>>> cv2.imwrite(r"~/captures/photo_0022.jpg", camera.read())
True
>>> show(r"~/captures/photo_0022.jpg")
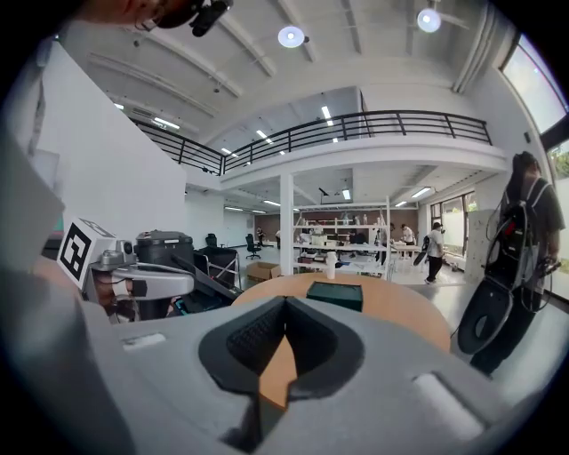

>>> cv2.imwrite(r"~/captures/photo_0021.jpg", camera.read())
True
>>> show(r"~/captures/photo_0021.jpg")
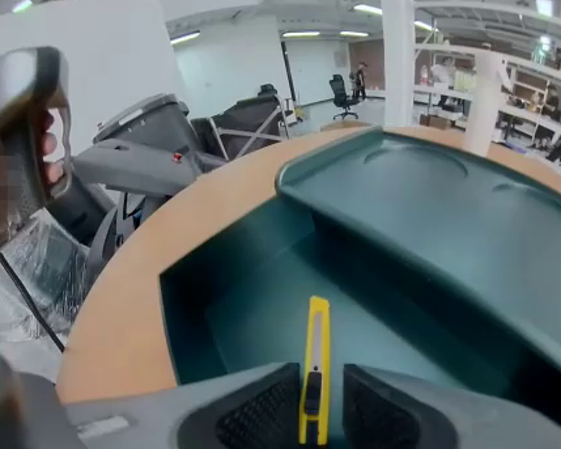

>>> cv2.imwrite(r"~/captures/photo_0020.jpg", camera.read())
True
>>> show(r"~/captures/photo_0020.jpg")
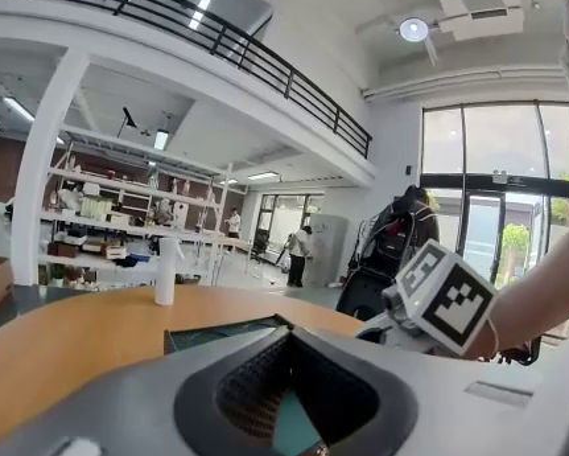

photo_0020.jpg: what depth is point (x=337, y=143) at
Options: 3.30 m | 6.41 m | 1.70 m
3.30 m

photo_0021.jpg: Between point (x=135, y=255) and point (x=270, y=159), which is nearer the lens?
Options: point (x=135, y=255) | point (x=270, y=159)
point (x=135, y=255)

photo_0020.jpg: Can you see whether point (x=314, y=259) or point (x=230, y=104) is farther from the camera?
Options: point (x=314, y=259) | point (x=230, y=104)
point (x=314, y=259)

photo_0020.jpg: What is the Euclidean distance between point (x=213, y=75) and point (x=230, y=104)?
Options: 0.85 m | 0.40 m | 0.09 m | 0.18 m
0.40 m

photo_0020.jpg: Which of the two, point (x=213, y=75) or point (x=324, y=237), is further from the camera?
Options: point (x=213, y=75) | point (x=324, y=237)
point (x=324, y=237)

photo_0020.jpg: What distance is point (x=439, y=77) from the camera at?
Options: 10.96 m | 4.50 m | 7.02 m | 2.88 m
2.88 m

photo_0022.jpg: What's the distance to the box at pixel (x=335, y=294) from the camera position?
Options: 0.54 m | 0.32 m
0.54 m

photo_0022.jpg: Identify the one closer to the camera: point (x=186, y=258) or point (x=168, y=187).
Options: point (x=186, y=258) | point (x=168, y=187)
point (x=186, y=258)

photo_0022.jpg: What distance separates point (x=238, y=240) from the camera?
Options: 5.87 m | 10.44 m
5.87 m

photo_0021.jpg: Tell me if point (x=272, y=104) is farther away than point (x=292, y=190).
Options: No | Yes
Yes

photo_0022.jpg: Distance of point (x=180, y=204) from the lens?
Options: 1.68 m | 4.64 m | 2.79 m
1.68 m

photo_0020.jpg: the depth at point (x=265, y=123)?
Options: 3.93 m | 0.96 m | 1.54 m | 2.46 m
2.46 m

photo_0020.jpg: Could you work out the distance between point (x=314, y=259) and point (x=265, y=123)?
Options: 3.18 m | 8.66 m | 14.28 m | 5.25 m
3.18 m

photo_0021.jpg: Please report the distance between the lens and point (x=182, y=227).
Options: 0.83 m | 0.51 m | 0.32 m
0.32 m

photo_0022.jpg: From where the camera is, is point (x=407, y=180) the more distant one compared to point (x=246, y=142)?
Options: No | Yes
No

